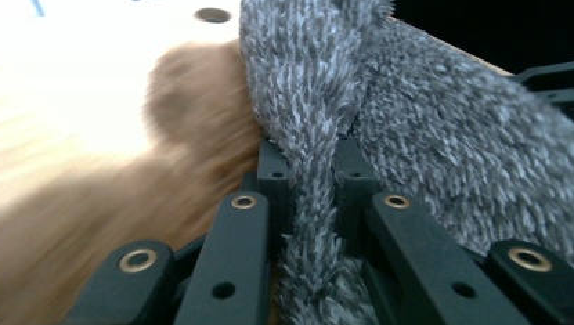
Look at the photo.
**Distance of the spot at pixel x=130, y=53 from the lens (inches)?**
About 12.5 in.

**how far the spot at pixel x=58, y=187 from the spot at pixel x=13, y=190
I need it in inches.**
About 1.1 in.

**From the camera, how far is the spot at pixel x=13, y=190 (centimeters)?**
About 19.5 cm.

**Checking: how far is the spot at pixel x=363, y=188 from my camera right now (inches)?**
About 3.4 in.

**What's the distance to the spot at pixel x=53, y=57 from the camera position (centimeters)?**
About 29.6 cm.

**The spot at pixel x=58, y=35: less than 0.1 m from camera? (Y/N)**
N.

